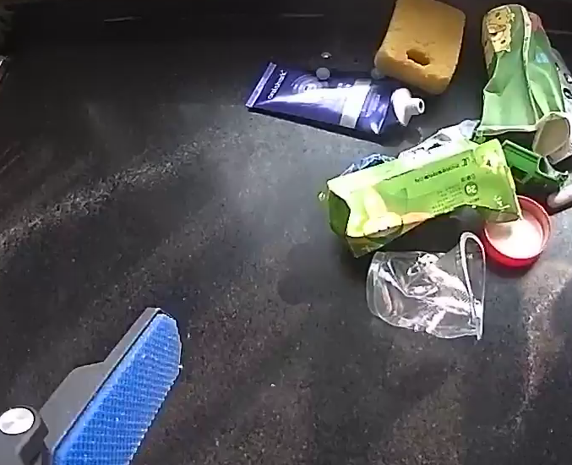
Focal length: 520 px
### How far does point 509,127 lie from the point of view of this shot in centimetres? Just the number.
35.5

### What's the length of the vector from point 163,418 to point 509,127 in centimetres? Just the number.
32.9

### Compute the depth of point 177,447 in camera coordinates. Give it in centimetres. Just the number.
33.3

### What distance separates point 231,167 from the camera in centimetres? Just the number.
42.4

### Can you tell if point 205,17 is closer to the camera than point 163,418?
nope

### So is point 308,227 further from the camera than 50 centimeters, would you say?
nope

### I need the actual distance from point 205,17 to point 237,391, not the on-screen one. Give it in centimetres. Just the number.
37.8

### Checking: how far is point 231,167 from point 177,447 in centimetres? Just the number.
22.3

